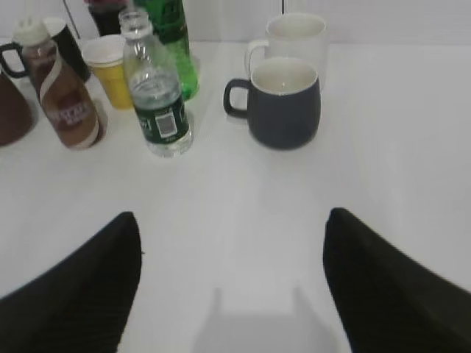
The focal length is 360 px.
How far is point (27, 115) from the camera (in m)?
0.493
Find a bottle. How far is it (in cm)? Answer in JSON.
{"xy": [151, 73], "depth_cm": 36.9}
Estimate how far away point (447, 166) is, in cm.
39.1
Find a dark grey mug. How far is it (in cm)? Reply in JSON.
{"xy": [282, 113], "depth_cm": 38.8}
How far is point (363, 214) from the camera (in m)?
0.361
